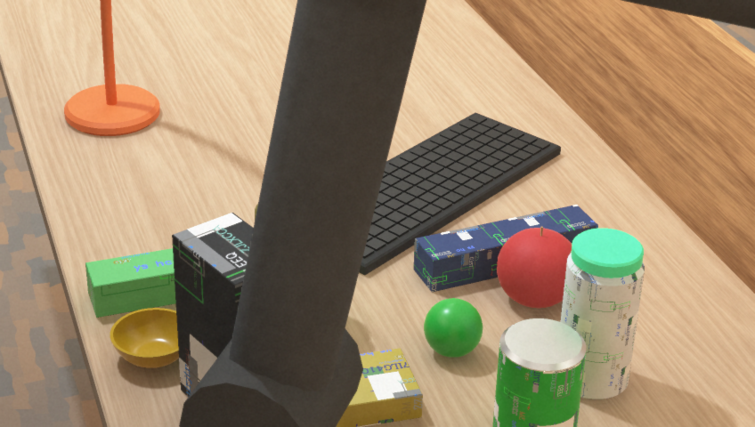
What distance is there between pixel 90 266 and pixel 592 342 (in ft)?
1.659

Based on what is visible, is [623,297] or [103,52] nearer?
[623,297]

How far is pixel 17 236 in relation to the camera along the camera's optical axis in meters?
2.708

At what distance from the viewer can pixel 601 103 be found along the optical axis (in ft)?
6.608

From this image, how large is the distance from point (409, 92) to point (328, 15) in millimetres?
979

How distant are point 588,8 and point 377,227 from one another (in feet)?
1.951

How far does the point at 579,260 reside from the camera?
4.252 feet

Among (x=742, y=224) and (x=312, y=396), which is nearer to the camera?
(x=312, y=396)

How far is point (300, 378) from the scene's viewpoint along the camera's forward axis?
3.582ft

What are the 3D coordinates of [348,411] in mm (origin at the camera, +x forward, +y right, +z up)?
(1306, -26, -177)

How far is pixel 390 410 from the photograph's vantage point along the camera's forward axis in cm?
131.8

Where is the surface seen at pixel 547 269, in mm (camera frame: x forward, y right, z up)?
(1441, 167, -55)

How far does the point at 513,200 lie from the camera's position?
5.480ft

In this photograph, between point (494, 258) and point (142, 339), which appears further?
point (494, 258)

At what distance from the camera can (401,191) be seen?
1.648m

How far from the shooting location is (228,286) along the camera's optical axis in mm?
1216

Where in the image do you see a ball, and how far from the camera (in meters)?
[453, 327], 1.378 meters

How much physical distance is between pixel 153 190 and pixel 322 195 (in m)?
0.710

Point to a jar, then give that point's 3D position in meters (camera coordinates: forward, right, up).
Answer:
(604,306), at (1.300, 0.201, -0.083)
